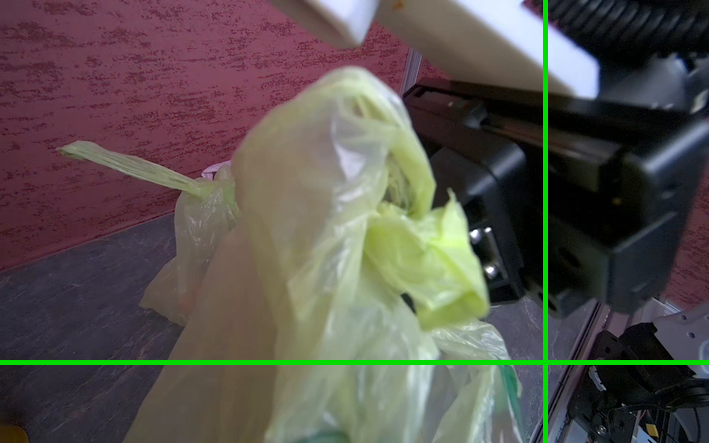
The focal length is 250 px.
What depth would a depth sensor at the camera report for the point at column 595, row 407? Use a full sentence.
Measured from the camera, the point at column 595, row 407 is 37.9 cm away.

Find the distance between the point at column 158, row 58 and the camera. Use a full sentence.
The camera is separated from the point at column 158, row 58 by 41.7 cm.

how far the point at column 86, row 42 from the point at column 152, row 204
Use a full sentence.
The Euclidean distance from the point at column 86, row 42 to the point at column 152, row 204 measures 28.7 cm.

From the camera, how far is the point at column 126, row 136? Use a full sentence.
Seen from the camera, the point at column 126, row 136 lies at a depth of 45.1 cm.

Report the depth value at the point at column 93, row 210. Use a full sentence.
Relative to the camera, the point at column 93, row 210 sits at a depth of 48.6 cm.

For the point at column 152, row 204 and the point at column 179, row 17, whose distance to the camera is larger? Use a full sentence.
As for the point at column 152, row 204 and the point at column 179, row 17, the farther away is the point at column 152, row 204.

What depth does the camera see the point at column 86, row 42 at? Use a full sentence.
From the lens, the point at column 86, row 42 is about 35.9 cm away.

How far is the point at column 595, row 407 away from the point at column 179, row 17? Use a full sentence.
The estimated distance from the point at column 179, row 17 to the point at column 595, row 407 is 87.0 cm.

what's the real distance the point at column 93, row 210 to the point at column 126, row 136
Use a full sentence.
The distance of the point at column 93, row 210 from the point at column 126, row 136 is about 16.1 cm.

